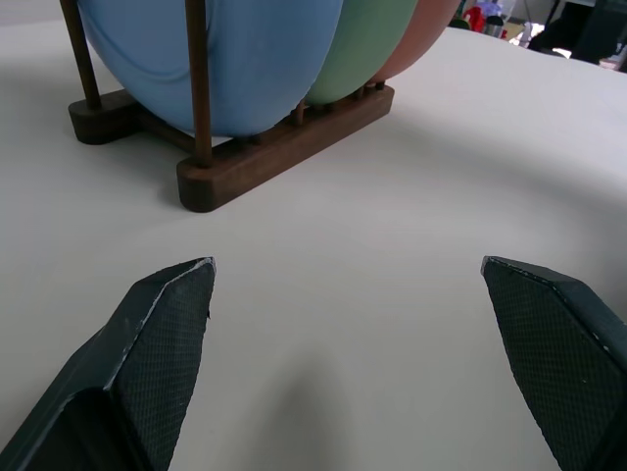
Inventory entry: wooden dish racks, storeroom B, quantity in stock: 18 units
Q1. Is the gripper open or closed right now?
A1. The gripper is open, with its two fingers spread apart.

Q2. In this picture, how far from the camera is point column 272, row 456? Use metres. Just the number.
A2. 0.116

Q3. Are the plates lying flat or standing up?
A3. Standing upright

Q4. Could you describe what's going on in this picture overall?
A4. A dark brown wooden rack holding blue, green and reddish-pink plates stands on a smooth white surface. Two dark, textured gripper fingers reach in from the lower corners, with nothing between them but the bare surface. Some blurry clutter is visible in the background at the upper right.

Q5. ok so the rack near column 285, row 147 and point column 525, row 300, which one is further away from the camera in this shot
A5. rack near column 285, row 147

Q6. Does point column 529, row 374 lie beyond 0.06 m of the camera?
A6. yep

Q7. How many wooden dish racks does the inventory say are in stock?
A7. The inventory lists 18 units in stock.

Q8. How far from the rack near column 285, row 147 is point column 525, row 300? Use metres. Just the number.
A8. 0.180

